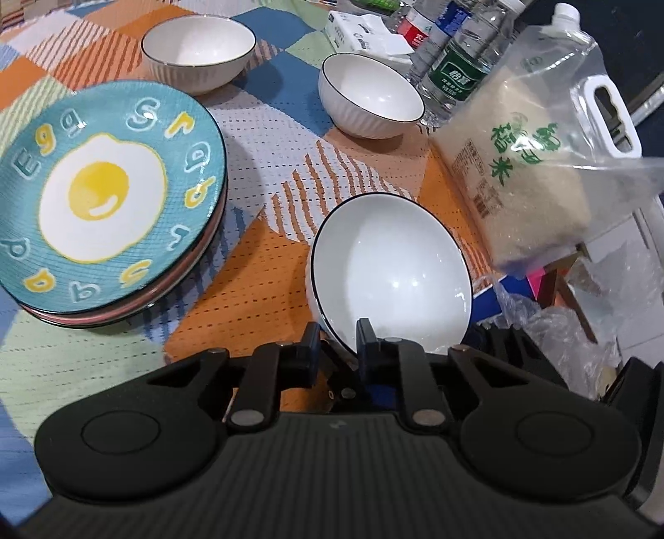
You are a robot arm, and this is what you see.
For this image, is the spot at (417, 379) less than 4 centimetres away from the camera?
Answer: Nope
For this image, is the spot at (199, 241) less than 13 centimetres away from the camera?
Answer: Nope
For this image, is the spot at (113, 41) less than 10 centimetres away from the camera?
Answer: Nope
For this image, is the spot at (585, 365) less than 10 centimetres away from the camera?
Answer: Nope
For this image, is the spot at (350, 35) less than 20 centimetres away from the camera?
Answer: Nope
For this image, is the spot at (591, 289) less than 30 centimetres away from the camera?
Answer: Nope
